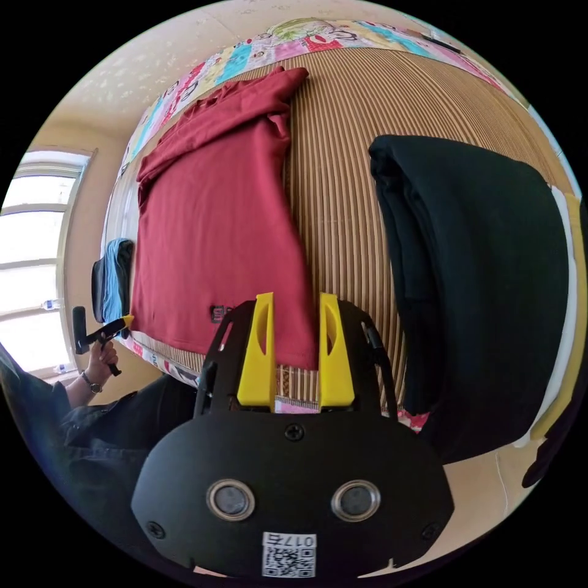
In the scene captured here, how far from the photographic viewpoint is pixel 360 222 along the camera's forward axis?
0.15 meters

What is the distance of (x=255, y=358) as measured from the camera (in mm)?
75

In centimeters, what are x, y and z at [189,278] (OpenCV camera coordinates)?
(-16.2, -3.3, 23.6)

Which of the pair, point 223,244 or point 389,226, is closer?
point 389,226

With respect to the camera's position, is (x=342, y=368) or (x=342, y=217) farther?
(x=342, y=217)

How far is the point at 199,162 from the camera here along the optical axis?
0.23m

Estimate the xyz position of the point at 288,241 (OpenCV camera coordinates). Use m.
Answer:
(-0.006, -0.061, 0.172)

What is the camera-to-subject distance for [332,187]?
0.518 ft

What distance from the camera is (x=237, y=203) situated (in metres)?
0.20

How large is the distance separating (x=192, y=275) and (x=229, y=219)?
10.3 cm

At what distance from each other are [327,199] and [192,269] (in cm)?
21.3

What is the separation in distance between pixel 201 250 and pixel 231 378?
220mm

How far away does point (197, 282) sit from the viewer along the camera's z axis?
229 millimetres

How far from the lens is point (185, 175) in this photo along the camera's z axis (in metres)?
0.24

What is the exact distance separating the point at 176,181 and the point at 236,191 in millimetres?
198

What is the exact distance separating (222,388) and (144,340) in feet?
1.55

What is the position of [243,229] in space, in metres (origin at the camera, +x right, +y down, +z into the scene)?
(-0.062, -0.087, 0.195)

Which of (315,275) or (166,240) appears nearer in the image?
(315,275)

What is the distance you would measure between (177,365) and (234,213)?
30.2 centimetres

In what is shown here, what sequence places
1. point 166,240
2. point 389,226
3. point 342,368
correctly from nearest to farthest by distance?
1. point 342,368
2. point 389,226
3. point 166,240

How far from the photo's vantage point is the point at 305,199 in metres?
0.17

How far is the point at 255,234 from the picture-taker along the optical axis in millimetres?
189

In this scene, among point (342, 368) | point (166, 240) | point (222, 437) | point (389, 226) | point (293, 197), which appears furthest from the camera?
point (166, 240)
